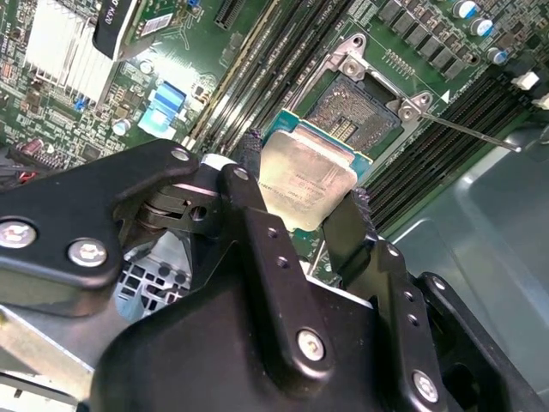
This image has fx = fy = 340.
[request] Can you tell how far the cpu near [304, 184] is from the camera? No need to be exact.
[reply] approximately 15 cm
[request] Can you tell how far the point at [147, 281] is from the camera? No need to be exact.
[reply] approximately 30 cm
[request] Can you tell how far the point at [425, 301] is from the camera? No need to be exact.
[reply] approximately 11 cm
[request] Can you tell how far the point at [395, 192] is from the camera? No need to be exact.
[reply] approximately 25 cm
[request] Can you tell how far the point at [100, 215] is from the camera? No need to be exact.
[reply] approximately 7 cm
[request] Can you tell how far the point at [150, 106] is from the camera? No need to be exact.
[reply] approximately 21 cm
